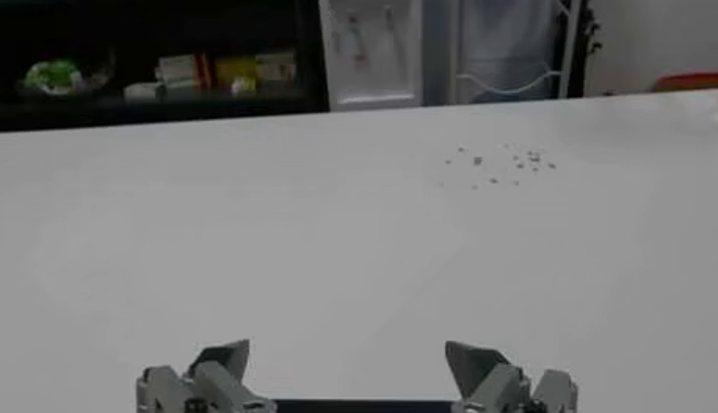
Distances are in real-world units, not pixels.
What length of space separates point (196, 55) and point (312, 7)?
18.57 inches

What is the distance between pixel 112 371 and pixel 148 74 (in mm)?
1949

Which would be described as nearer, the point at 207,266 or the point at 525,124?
the point at 207,266

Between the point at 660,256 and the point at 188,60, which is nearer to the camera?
the point at 660,256

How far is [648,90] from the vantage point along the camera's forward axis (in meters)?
1.96

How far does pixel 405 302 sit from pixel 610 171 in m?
0.26

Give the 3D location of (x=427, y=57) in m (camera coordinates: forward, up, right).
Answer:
(1.909, 0.538, 0.243)

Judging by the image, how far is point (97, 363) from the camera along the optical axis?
330 millimetres

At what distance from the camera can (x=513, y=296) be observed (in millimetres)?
360

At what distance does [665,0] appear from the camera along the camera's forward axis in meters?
1.81

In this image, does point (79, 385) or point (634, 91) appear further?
point (634, 91)

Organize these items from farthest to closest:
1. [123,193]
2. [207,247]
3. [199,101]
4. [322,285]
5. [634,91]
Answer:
[634,91]
[199,101]
[123,193]
[207,247]
[322,285]

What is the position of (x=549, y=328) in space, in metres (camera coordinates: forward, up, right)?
(0.332, -0.078, 0.121)

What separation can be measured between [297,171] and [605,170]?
0.984 ft

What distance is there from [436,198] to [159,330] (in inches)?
10.43

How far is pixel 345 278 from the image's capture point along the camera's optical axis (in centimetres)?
38.9

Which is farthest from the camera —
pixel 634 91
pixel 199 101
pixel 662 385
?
pixel 634 91

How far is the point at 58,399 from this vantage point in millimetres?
306

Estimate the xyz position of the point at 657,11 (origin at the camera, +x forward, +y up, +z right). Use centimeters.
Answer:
(182.7, 65.4, 100.5)

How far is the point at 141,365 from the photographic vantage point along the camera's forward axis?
326 mm

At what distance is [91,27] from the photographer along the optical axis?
6.411 feet

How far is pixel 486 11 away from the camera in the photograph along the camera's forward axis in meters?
1.85

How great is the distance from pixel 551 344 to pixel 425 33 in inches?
66.89
